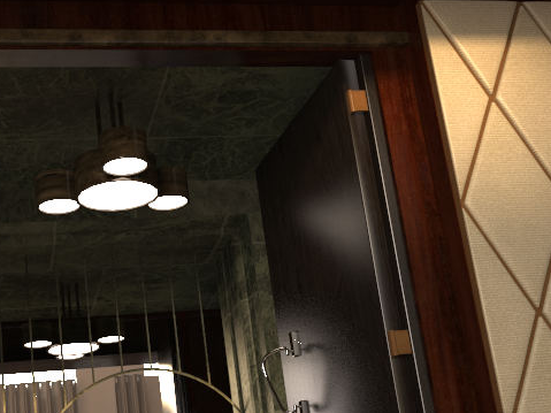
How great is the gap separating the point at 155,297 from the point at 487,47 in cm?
203

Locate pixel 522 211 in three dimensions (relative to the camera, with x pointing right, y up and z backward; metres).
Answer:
(0.63, -0.01, -2.62)

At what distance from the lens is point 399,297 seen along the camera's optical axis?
264 centimetres

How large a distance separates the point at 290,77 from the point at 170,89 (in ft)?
1.32

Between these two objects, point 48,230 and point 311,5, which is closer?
point 311,5

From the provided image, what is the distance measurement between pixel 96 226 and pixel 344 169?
1543mm

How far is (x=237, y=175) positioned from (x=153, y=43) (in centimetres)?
157

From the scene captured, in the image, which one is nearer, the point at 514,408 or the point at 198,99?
the point at 514,408

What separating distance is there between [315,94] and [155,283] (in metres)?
1.58

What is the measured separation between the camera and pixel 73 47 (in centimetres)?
262

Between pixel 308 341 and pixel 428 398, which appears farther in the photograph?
pixel 308 341

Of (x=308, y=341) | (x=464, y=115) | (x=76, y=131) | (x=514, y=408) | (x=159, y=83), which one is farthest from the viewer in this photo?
(x=76, y=131)

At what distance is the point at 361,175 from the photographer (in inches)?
108

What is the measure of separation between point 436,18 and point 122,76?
105cm

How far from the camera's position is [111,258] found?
431 centimetres

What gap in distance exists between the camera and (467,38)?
2.77m

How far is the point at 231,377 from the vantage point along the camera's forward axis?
13.9ft

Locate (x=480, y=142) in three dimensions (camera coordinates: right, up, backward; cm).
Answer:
(53, 17, -267)

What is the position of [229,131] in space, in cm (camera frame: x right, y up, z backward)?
(-17, 28, -378)

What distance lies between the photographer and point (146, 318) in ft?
14.0

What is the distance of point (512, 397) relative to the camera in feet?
7.95

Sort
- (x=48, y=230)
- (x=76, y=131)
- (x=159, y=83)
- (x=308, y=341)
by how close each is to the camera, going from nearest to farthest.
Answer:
(x=308, y=341)
(x=159, y=83)
(x=76, y=131)
(x=48, y=230)

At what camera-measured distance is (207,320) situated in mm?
4311
